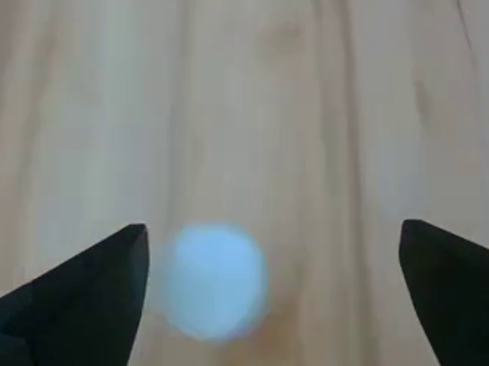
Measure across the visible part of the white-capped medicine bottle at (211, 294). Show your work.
Real size ≈ 2.7 cm
Edges: (206, 225), (215, 341)
Apparent size = sqrt((215 - 206)^2 + (341 - 225)^2) = 116 px
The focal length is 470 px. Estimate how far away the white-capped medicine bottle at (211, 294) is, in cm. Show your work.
Distance from the camera = focal length * real size / apparent size = 470 * 2.7 / 116 = 10.9 cm
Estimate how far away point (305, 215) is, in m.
0.174
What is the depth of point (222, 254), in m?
0.112
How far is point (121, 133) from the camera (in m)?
0.195
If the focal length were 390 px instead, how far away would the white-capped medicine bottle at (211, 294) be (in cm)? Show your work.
Distance from the camera = focal length * real size / apparent size = 390 * 2.7 / 116 = 9.1 cm
